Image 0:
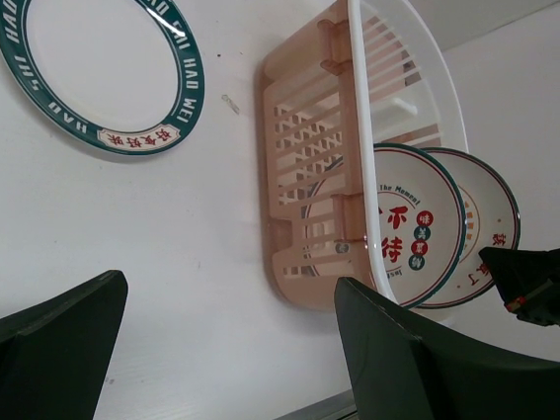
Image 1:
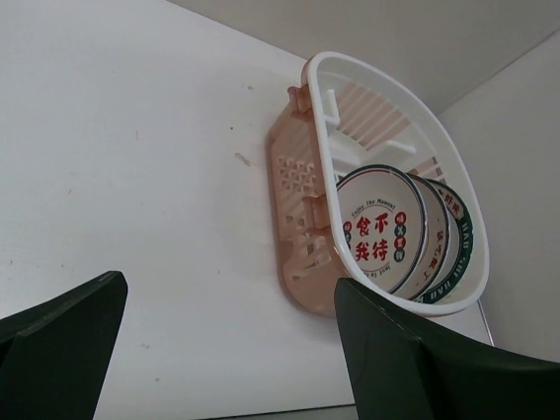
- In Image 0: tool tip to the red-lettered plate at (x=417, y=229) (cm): 34.9
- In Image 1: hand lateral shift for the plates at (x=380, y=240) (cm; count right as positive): +19.1
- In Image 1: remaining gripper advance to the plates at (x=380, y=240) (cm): 25.3
